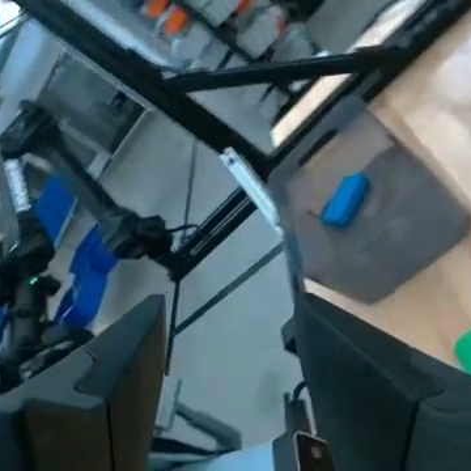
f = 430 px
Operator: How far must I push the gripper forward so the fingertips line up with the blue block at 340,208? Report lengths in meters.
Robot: 0.354 meters ahead.
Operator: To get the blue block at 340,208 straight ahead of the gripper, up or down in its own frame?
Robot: Move the gripper down.
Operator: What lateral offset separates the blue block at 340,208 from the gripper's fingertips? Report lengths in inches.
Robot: Looks like 6.2 inches to the right.
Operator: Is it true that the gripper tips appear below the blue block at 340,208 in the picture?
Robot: Yes.
